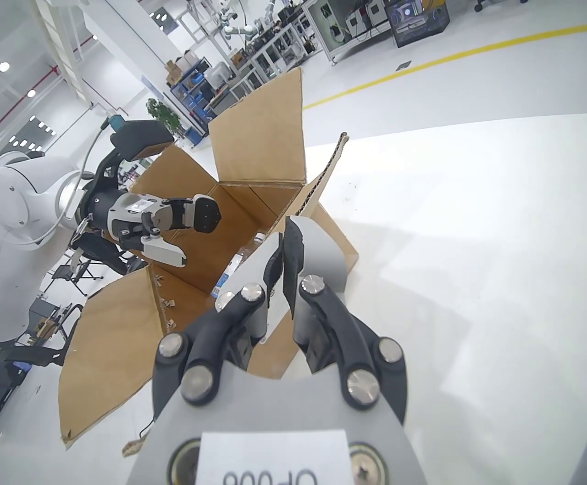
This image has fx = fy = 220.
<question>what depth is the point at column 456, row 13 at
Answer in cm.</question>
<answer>about 190.1 cm</answer>
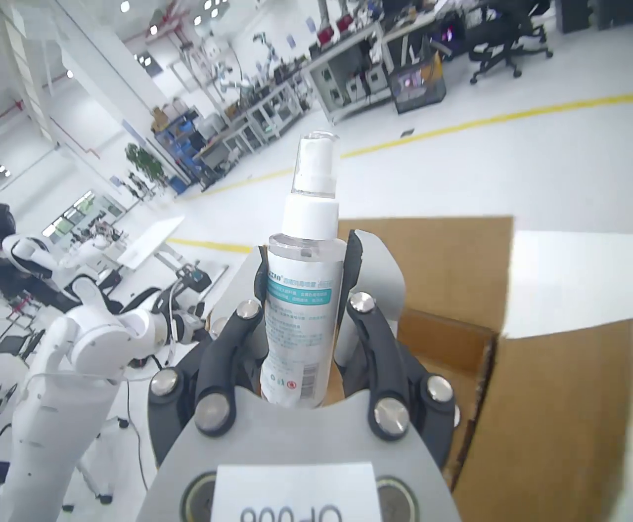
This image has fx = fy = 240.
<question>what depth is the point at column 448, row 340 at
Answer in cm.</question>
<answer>about 30.9 cm</answer>
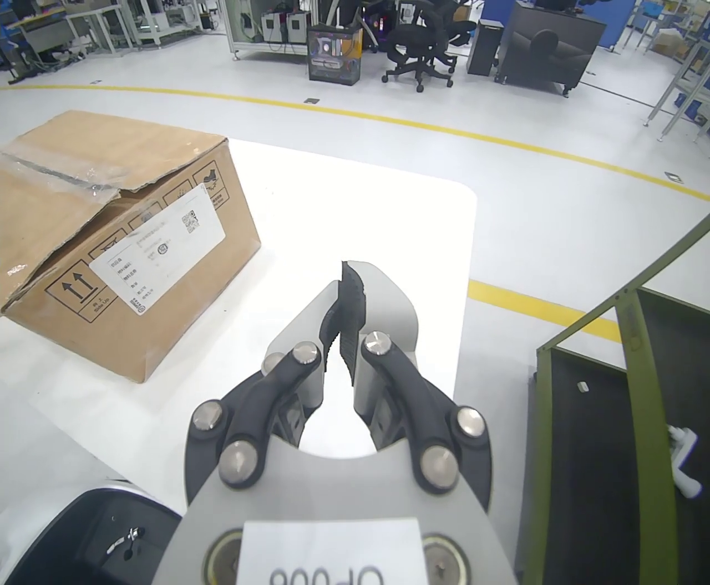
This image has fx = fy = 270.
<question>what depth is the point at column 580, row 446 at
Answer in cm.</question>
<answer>about 67.9 cm</answer>
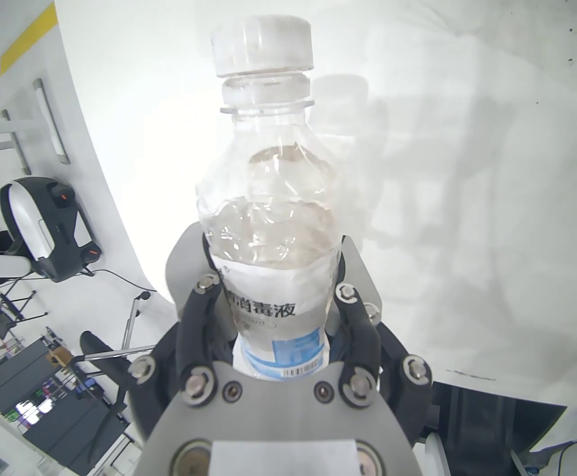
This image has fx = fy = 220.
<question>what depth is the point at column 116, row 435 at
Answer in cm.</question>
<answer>about 294.6 cm</answer>
